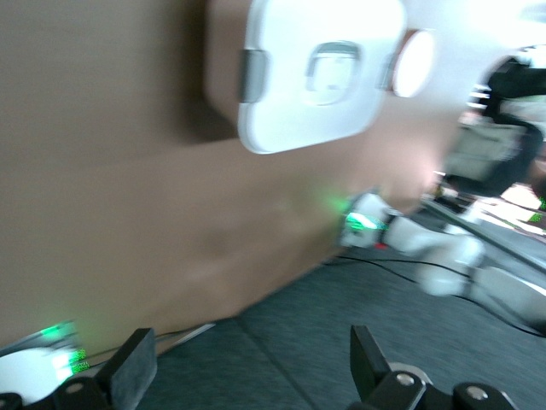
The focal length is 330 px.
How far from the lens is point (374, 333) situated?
1.067 meters

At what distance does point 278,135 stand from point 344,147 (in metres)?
0.469

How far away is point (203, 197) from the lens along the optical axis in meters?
0.677

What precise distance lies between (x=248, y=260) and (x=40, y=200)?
524mm

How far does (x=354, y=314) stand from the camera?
1.113 meters

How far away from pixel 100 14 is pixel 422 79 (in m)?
0.922

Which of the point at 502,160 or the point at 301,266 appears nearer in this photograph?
the point at 301,266

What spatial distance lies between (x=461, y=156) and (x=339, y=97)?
7.081ft

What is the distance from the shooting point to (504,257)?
1.586m

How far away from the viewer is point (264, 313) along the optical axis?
40.67 inches

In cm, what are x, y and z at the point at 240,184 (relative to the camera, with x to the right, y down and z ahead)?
(-7.9, -5.2, 72.9)

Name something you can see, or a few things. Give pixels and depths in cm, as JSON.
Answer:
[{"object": "pink plate", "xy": [413, 73], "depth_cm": 96.3}, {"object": "grey recessed handle", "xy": [320, 68], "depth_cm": 48.8}]

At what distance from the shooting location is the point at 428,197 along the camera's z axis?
170.5 centimetres

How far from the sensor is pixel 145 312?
733mm

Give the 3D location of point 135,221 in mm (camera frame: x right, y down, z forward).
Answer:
(-254, 24, 595)

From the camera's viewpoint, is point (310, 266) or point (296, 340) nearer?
point (296, 340)

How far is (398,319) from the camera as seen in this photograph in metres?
1.130

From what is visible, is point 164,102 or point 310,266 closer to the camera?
point 164,102
